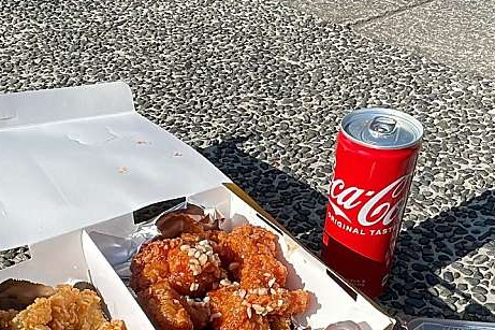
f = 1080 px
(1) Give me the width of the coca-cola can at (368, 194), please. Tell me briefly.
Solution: It measures about 1.8 inches.
